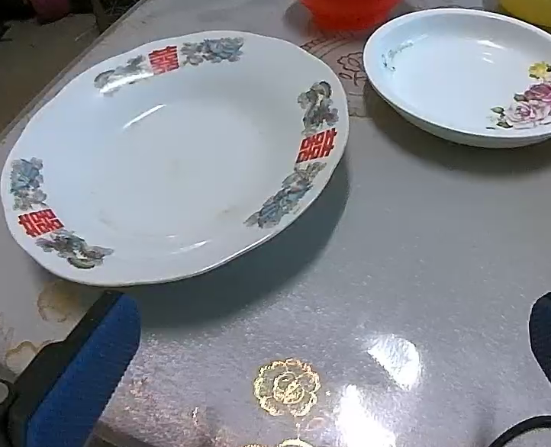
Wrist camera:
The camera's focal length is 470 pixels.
Find the distance between pixel (549, 111) and the camera.
1) 6.1 inches
2) 16.6 inches
3) 10.0 inches
-> 3
Would you say pixel (180, 388) or pixel (190, 287) is farther from the camera?
1) pixel (180, 388)
2) pixel (190, 287)
-> 2
How far back from the lens is pixel (230, 278)?
1) 18.2 inches
2) 8.8 inches
-> 2
What is the Euclidean distance between pixel (336, 435) and pixel (190, 287)?
1) 1.8 inches
2) 0.4 inches
3) 0.9 inches
4) 3.8 inches
-> 4
Tell me how far into the scene pixel (336, 435) sits, measured from the camera.
1) 4.0 inches
2) 11.2 inches
3) 6.7 inches
-> 3
Checking: how far is pixel (285, 314) from my camera right now?
1) 2.9 inches
2) 1.7 inches
3) 4.8 inches
4) 8.2 inches
-> 4
Using depth, how far is pixel (285, 314) from pixel (230, 278)?
1) 4.7 inches
2) 1.3 inches
3) 2.4 inches
4) 8.8 inches
-> 2
Distance from pixel (549, 111) to pixel (180, 388)?
1) 6.8 inches
2) 10.4 inches
-> 2
